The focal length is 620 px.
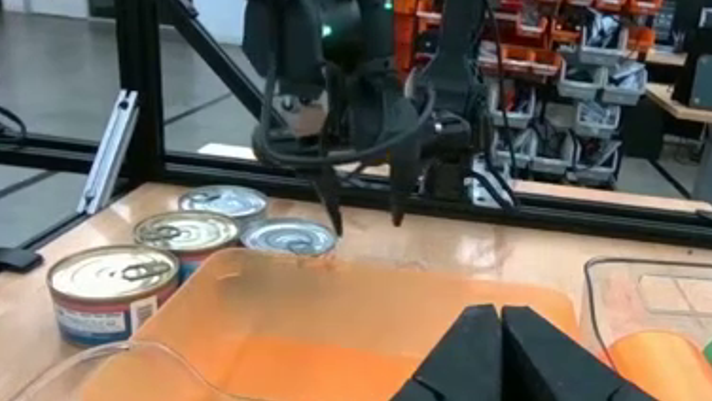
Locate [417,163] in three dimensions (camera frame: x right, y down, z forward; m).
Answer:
(0.051, -0.030, 0.497)

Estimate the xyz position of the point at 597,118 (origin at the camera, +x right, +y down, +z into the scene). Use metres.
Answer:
(0.851, -0.291, 2.087)

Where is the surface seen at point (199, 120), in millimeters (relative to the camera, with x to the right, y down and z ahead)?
(-762, -397, 3170)

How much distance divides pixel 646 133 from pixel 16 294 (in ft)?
11.116

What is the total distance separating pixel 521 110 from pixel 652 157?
1.466m

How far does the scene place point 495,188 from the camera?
2.409 ft

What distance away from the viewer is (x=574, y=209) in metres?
0.726

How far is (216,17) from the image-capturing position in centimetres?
393.1

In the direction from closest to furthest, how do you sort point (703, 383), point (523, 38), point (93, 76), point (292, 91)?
point (703, 383), point (292, 91), point (523, 38), point (93, 76)

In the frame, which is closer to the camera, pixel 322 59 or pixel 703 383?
pixel 703 383

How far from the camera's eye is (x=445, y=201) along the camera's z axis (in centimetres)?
71.7

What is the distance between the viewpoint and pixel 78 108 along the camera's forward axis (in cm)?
283.9

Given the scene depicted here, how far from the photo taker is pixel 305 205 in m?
0.705

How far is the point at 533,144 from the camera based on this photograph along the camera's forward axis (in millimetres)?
2296

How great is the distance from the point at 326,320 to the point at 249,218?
0.580 feet

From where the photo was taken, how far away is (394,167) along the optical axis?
491 millimetres

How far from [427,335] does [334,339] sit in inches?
2.69

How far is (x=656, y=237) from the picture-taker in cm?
67.3

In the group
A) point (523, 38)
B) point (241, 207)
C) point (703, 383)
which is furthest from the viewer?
point (523, 38)

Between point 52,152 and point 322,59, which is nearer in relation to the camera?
point 322,59

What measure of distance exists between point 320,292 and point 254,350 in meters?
0.062

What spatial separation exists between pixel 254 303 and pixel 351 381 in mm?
97
